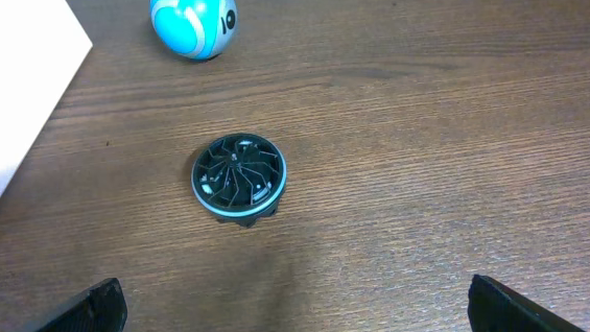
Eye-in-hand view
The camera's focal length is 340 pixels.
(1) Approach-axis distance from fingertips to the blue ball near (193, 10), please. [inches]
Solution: Ignoring sideways offset, the blue ball near (193, 10) is ahead of the fingertips along the tool axis by 6.7 inches.
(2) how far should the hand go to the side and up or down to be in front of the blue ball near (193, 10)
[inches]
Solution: Relative to where the gripper currently aims, the blue ball near (193, 10) lies 2.4 inches left and 3.0 inches up.
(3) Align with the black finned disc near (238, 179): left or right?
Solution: In this image, the black finned disc near (238, 179) sits on the gripper's left.
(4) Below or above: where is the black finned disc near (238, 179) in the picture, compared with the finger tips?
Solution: The black finned disc near (238, 179) appears above the finger tips in the picture.
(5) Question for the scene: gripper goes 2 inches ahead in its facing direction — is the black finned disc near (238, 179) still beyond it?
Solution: Yes
